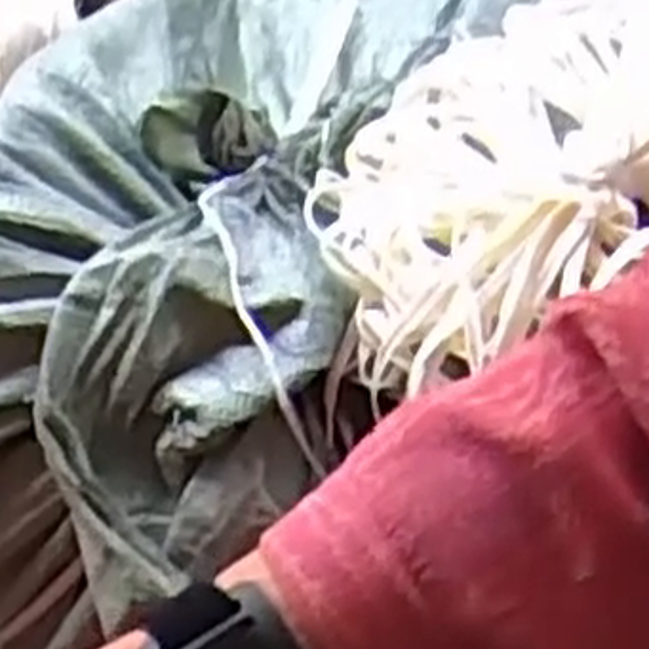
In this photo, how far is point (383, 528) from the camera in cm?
36.9

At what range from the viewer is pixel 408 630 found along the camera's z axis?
0.364m

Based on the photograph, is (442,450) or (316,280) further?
(316,280)

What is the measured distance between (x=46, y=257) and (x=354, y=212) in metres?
0.174

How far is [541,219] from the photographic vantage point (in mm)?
701

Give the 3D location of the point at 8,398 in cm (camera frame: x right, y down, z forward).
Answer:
(-17.0, 3.9, 76.9)

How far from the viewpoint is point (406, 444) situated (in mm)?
383

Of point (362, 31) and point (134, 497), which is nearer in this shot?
point (134, 497)

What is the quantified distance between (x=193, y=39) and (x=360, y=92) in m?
0.206

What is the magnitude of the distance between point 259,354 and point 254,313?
24 millimetres

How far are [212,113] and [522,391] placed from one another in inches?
18.91

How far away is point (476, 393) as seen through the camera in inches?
15.38

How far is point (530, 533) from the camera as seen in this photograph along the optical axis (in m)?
0.373

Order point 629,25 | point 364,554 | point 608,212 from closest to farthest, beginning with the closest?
point 364,554, point 608,212, point 629,25

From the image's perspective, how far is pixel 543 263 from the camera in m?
0.702

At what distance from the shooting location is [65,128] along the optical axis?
0.826 meters

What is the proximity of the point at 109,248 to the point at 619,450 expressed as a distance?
462mm

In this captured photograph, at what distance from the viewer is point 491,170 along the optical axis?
0.750m

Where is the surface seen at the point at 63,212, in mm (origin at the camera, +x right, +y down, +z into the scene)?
(-147, -64, 798)

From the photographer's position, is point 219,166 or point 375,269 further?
point 219,166

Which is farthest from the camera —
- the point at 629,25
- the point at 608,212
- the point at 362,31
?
the point at 362,31

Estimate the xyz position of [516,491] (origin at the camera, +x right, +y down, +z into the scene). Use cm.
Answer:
(5.0, 4.4, 37.2)
